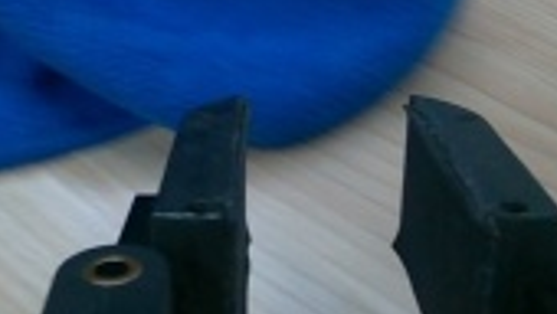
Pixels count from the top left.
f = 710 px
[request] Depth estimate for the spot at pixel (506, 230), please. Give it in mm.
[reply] Around 72 millimeters.
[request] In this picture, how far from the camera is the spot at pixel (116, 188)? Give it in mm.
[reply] Roughly 153 millimeters from the viewpoint.
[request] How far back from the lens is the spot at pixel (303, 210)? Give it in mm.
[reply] Roughly 151 millimeters.
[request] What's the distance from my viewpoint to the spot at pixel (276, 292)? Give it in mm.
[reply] 141 millimeters from the camera.
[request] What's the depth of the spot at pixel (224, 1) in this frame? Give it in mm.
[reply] The spot at pixel (224, 1) sits about 170 millimeters away.
